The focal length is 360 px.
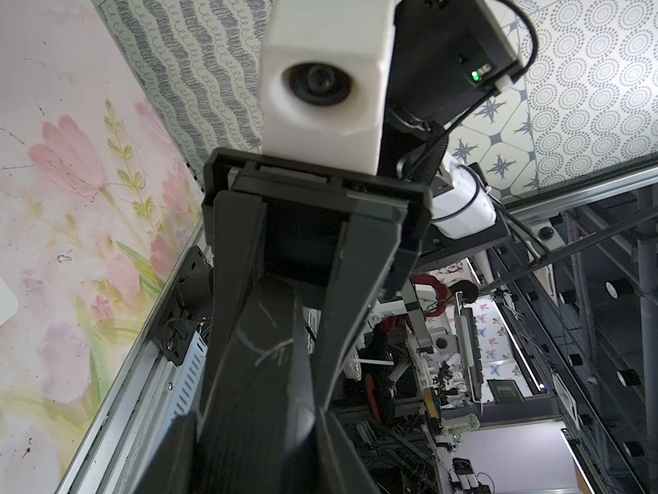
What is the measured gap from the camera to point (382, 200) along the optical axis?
15.8cm

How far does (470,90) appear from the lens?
197 millimetres

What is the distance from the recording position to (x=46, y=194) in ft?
1.165

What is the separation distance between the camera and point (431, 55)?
188 millimetres

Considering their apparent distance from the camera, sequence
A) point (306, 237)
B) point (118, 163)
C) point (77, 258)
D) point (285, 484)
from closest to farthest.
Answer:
point (285, 484), point (306, 237), point (77, 258), point (118, 163)

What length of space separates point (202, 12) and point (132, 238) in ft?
1.368

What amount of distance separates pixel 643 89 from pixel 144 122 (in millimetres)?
846

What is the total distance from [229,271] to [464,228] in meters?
0.358

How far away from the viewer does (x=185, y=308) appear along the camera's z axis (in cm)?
52.8

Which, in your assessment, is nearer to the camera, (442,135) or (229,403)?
(229,403)

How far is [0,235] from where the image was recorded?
0.965ft

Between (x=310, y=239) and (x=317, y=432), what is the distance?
8.8 cm

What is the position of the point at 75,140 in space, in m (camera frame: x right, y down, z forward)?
(-0.334, -0.132, 0.415)

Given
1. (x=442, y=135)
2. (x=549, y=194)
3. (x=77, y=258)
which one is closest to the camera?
(x=442, y=135)

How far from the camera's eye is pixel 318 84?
0.101m

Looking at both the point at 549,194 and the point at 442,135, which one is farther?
the point at 549,194

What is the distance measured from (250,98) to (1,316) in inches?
21.97

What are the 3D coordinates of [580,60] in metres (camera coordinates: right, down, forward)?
(0.400, -0.290, 0.690)

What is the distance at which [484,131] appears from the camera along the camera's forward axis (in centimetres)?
75.3

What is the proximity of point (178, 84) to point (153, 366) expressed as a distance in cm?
51.5

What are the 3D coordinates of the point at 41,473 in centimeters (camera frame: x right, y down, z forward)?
(-25.5, 19.0, 28.4)

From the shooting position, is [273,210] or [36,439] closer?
[273,210]

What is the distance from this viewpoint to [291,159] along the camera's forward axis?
0.534ft
